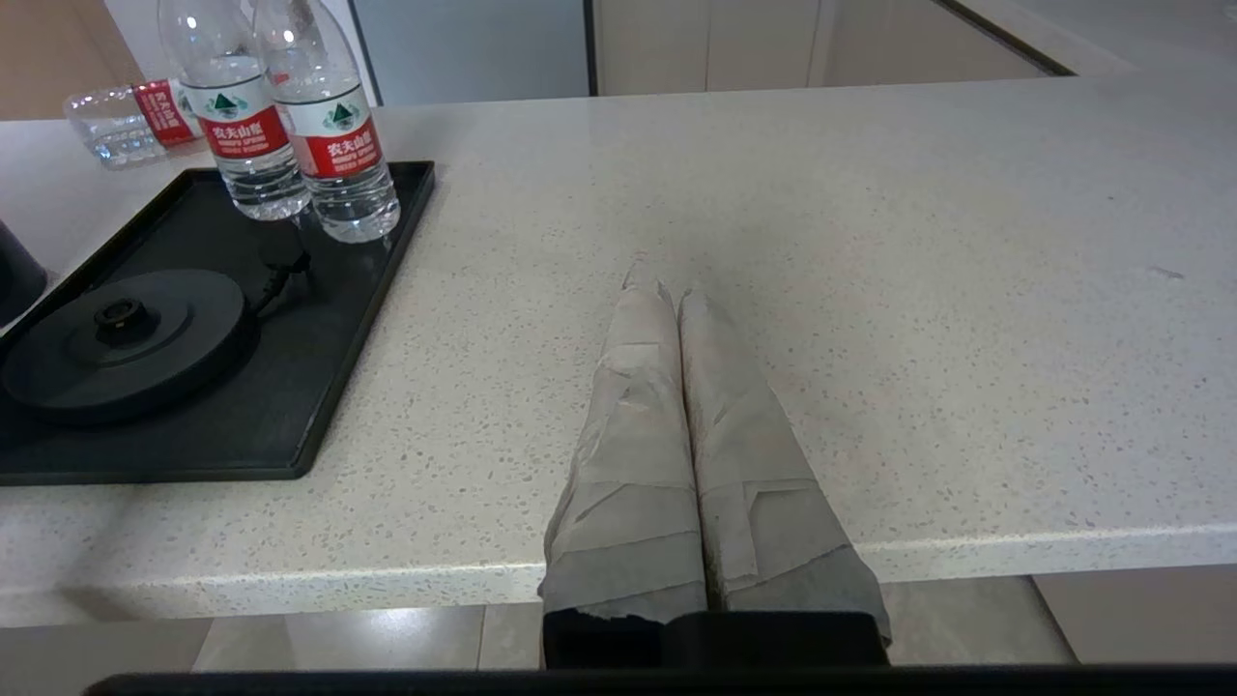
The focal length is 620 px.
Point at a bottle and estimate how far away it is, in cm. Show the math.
Pixel: (311, 73)
Edges: (288, 130), (366, 101)
Size in pixels = sqrt((366 - 288)^2 + (130 - 101)^2) = 83 px
Actual size ≈ 6.1 cm
Distance from the camera = focal length * actual size / size in pixels = 620 * 6.1 / 83 = 45.6 cm
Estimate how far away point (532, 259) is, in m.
0.46
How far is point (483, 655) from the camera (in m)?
1.08
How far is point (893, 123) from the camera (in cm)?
60.1
